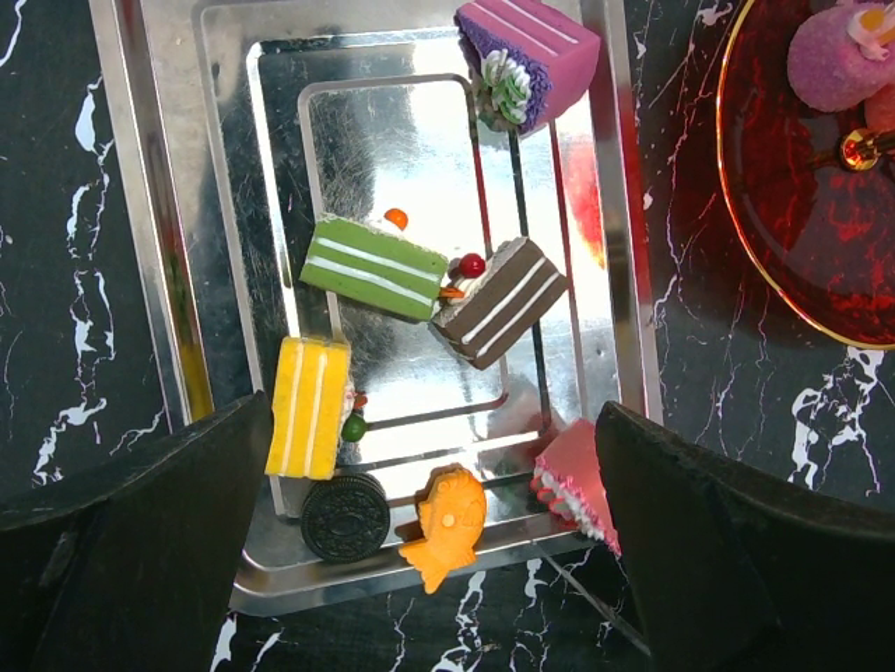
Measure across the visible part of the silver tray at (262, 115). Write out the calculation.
Real span ≈ 25.6 cm
Edge pixels: (149, 313), (643, 222)
Span in the image = √((643 - 149)² + (313 - 222)²) = 502 px
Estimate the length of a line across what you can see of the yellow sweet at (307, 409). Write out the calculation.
Real span ≈ 6.4 cm
Edge pixels: (297, 476), (318, 341)
Span in the image = √((318 - 297)² + (476 - 341)²) = 137 px
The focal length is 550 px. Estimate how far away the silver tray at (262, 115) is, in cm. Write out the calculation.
Distance = focal length × real span / span in the image = 550 × 25.6 / 502 = 28.0 cm
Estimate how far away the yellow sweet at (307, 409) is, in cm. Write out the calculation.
Distance = focal length × real span / span in the image = 550 × 6.4 / 137 = 25.7 cm
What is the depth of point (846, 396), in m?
0.339
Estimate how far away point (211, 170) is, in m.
0.266
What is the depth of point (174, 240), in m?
0.263
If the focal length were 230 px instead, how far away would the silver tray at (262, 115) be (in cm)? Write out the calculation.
Distance = focal length × real span / span in the image = 230 × 25.6 / 502 = 11.7 cm
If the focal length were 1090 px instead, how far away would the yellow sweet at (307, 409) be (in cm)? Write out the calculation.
Distance = focal length × real span / span in the image = 1090 × 6.4 / 137 = 50.9 cm
